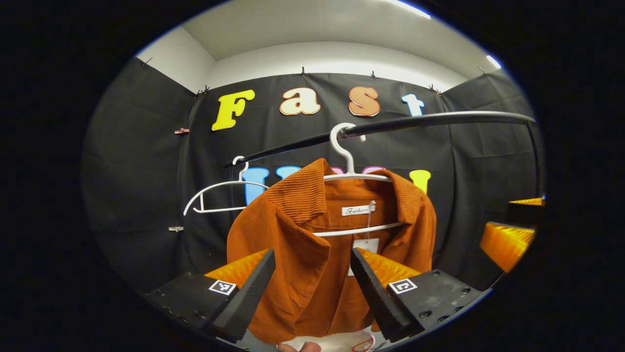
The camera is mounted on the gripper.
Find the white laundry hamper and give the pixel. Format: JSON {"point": null}
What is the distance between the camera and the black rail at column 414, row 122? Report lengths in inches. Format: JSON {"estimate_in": 6.1}
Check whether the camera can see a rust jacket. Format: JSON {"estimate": true}
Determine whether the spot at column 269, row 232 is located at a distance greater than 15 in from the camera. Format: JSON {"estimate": false}
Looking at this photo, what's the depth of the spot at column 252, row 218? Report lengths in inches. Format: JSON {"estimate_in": 8.1}
